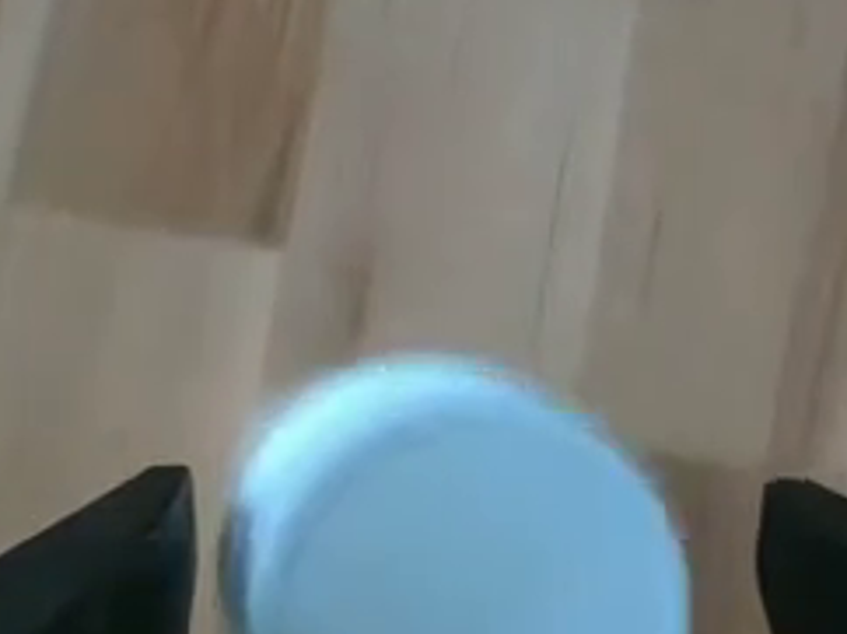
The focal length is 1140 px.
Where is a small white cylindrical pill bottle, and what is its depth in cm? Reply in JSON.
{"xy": [460, 597], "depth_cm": 8.8}
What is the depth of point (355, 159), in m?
0.158
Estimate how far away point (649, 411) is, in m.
0.163
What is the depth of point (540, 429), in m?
0.089
